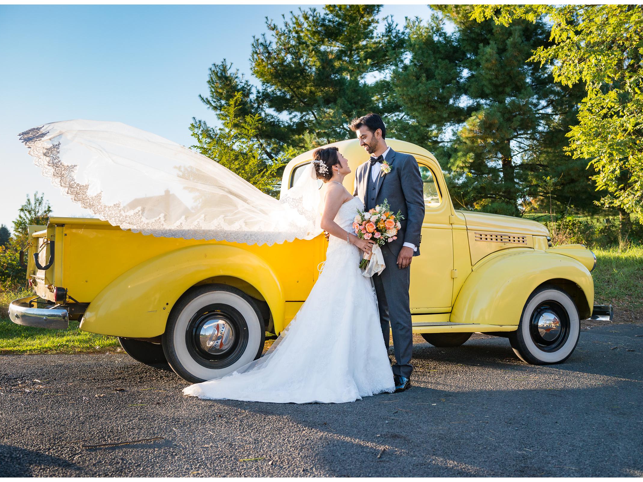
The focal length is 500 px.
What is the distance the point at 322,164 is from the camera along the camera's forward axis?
4.19 meters

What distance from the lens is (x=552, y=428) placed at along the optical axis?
121 inches

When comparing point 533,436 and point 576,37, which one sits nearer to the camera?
point 533,436

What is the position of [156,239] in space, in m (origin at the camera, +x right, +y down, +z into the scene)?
(-1.28, -0.01, 3.91)

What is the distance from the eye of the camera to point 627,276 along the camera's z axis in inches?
431

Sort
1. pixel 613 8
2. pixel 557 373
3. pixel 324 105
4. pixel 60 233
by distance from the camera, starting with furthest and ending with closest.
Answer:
pixel 324 105 → pixel 613 8 → pixel 557 373 → pixel 60 233

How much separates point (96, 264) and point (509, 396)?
3.28 metres

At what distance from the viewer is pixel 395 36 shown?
19.0 m

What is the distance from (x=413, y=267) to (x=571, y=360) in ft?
7.08

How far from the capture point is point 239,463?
253 centimetres

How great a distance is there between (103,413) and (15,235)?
455 inches

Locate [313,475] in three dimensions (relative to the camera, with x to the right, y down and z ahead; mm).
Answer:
(-38, 1132, 2411)

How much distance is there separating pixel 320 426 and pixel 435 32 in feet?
50.4

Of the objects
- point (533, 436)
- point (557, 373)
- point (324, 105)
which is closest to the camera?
point (533, 436)

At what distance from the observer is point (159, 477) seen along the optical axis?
7.79ft

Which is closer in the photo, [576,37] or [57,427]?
[57,427]

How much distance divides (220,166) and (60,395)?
225cm

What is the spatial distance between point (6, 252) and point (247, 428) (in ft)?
33.4

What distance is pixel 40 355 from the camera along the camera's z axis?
5.69m

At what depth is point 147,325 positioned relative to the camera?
12.3 feet

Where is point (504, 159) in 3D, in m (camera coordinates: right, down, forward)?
(5.53, -2.46, 14.87)

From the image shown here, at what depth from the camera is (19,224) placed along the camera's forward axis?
43.6 feet

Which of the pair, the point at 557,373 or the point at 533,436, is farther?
the point at 557,373
